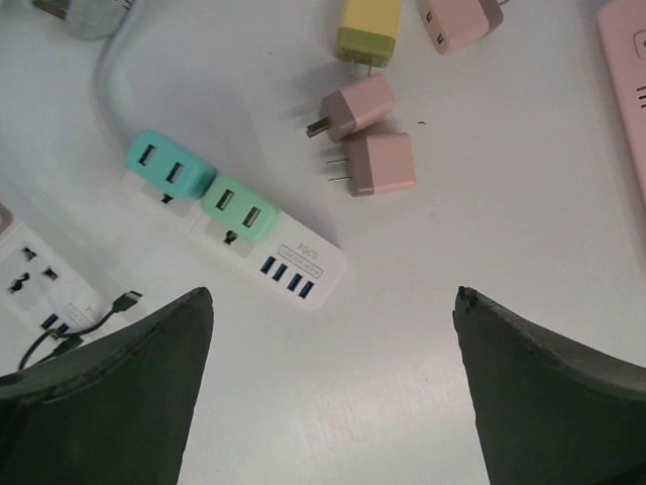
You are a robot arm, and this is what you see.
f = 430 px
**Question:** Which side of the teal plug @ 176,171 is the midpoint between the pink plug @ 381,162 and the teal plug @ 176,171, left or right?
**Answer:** Right.

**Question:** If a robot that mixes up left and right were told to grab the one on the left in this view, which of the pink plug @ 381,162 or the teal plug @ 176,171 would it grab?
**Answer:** The pink plug.

